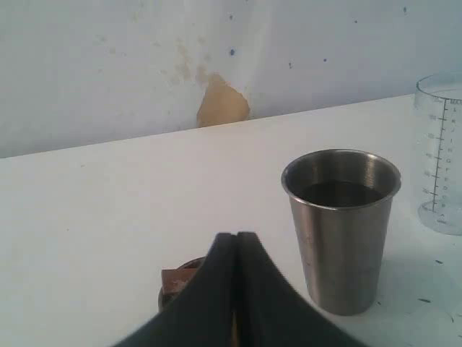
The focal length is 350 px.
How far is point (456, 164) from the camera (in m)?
0.32
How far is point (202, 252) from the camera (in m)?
0.38
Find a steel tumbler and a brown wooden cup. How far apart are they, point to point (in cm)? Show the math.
Steel tumbler: pixel (341, 228), depth ≈ 24.5 cm
Brown wooden cup: pixel (176, 284), depth ≈ 25.6 cm
Offset across the image ≈ 12.3 cm
Depth offset = 25.6 - 24.5 = 1.1 cm
Straight-line distance = sqrt(offset across the image^2 + depth offset^2) = sqrt(12.3^2 + 1.1^2) = 12.3 cm
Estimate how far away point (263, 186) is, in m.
0.47
